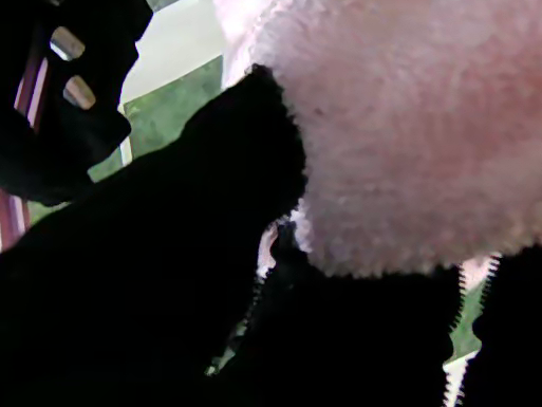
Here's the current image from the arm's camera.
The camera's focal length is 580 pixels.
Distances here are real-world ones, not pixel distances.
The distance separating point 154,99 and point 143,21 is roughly 56.5 cm.
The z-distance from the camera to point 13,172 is 22.3 cm.
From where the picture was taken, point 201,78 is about 80.9 cm away.
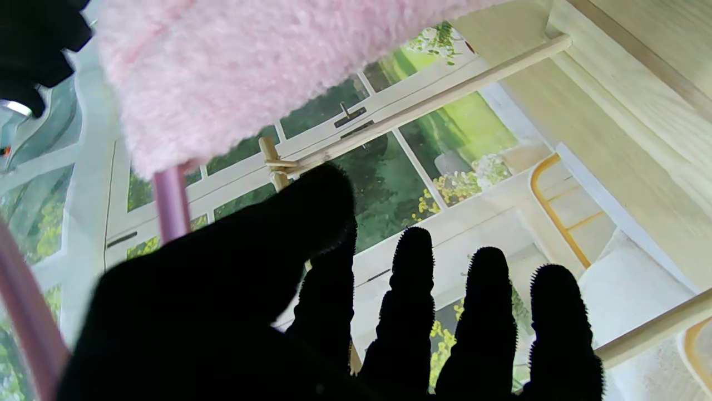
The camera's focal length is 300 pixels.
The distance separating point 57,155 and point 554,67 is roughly 106.1 cm.
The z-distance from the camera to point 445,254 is 49.8 cm.
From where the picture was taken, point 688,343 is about 38.6 cm away.
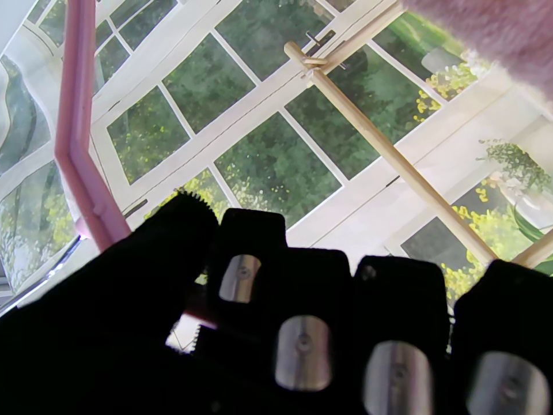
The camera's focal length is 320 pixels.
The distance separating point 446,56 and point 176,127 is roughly 54.9 cm.
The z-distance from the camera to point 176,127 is 70.0 cm.
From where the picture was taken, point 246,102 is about 65.2 cm away.
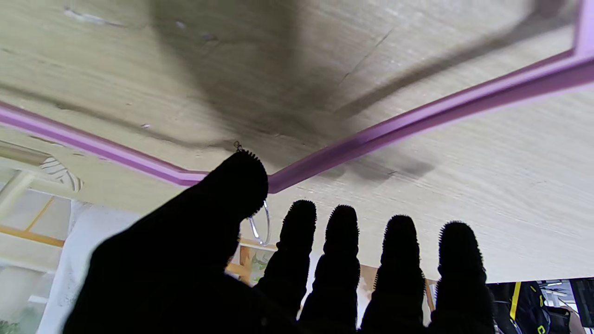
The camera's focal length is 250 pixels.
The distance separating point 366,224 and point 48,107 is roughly 26.3 cm.
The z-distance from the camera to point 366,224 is 25.4 cm.
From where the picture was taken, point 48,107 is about 16.0 cm away.
